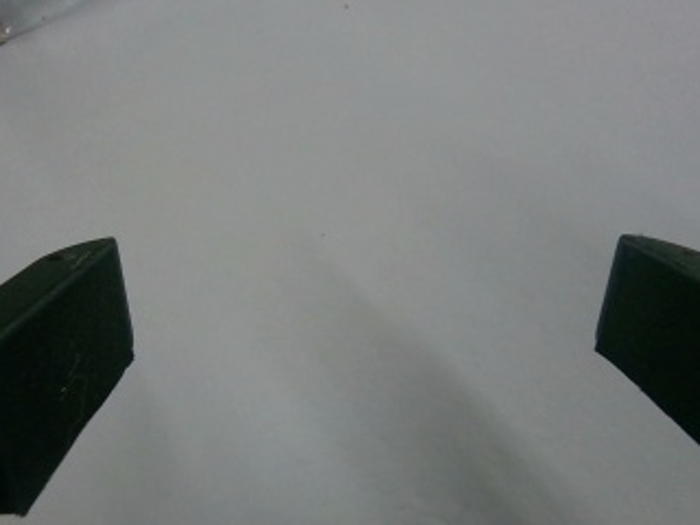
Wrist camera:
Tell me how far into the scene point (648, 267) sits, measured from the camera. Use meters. about 0.080 meters
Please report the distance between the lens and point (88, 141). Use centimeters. about 21.9 centimeters
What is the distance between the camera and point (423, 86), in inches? about 8.7 inches
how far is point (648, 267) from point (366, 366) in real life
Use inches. about 3.7 inches
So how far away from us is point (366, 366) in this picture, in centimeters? about 15.6 centimeters
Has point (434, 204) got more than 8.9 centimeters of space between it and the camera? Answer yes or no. yes
